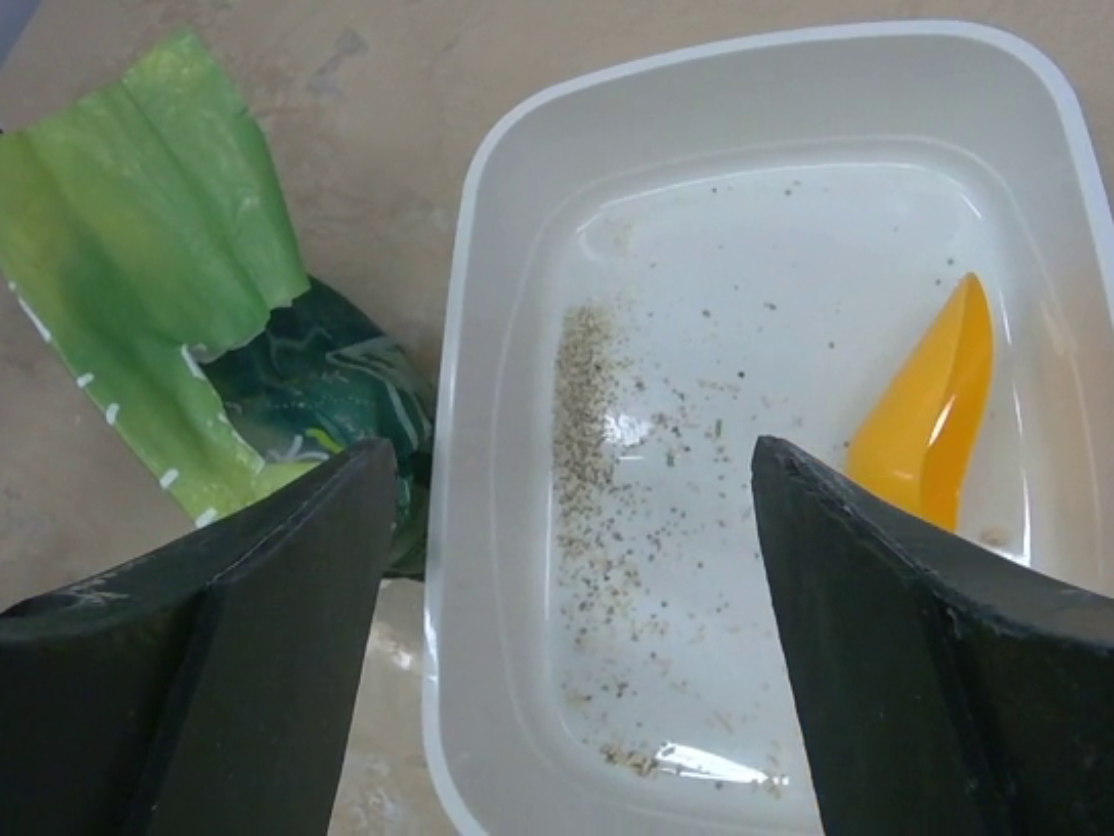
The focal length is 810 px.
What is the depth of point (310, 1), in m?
0.597
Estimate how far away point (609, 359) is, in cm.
43.1
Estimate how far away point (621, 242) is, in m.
0.450
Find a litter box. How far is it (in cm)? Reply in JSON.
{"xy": [713, 236], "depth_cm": 43.5}
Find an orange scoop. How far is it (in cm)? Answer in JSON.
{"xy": [910, 451], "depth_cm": 31.9}
